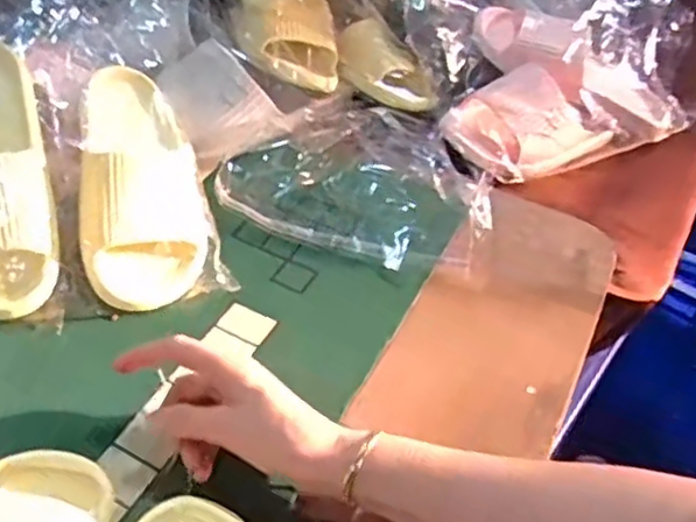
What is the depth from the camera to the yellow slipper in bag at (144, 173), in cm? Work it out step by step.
Edge pixels: (133, 68), (133, 312)
True span parallel to the image plane ≈ 20.5 cm
Span in pixels = 312 - 68 = 244 px
Focal length ≈ 740 px
Distance from the camera = focal length × true span / span in pixels = 740 × 20.5 / 244 = 62.2 cm
